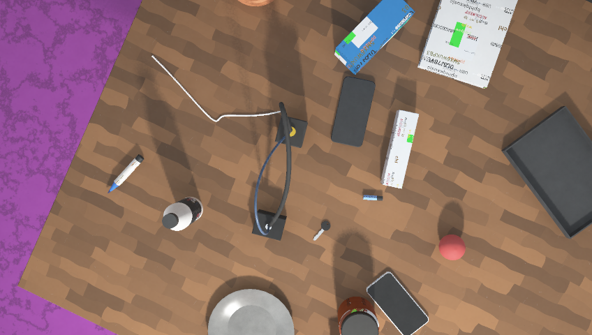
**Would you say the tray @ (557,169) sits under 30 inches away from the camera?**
No.

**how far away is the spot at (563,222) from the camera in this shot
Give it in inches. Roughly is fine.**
42 inches.

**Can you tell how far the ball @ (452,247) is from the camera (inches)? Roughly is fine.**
41 inches.

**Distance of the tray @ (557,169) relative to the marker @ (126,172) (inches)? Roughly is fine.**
38 inches.

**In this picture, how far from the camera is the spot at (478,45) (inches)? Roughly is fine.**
41 inches.

